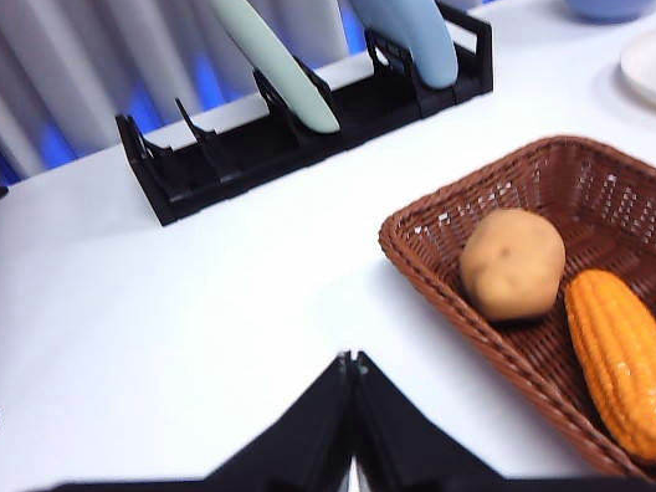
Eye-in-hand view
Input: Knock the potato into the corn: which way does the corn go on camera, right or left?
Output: right
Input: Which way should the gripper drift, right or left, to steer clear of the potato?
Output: left
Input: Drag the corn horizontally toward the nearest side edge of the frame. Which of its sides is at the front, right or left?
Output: right
